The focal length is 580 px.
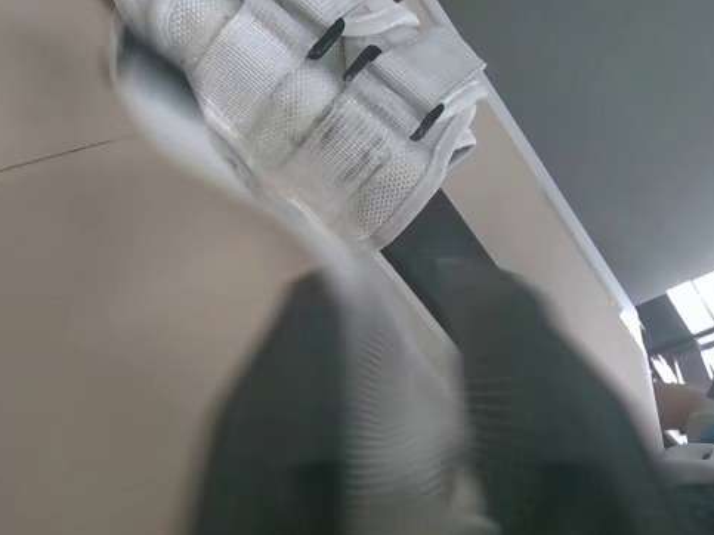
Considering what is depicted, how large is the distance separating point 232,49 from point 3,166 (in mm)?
67

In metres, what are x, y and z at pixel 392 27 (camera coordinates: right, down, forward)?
(0.011, -0.077, 0.183)

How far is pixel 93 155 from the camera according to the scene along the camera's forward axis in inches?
6.01

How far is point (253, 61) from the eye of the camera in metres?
0.16

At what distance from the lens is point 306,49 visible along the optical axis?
0.543ft

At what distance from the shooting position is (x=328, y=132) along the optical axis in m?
0.17

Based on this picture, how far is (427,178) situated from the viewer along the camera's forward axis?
17.0 centimetres

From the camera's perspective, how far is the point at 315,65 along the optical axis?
0.17 m

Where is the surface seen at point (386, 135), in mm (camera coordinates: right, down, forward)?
(9, -38, 166)

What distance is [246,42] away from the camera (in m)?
0.16

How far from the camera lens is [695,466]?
182mm

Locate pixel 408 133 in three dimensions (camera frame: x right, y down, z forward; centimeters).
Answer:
(1.5, -3.9, 16.8)

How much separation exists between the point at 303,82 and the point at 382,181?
0.04m

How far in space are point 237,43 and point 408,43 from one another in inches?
2.17

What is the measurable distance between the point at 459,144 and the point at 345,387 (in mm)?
133

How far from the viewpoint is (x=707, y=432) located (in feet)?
0.65

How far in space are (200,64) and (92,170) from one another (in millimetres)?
43
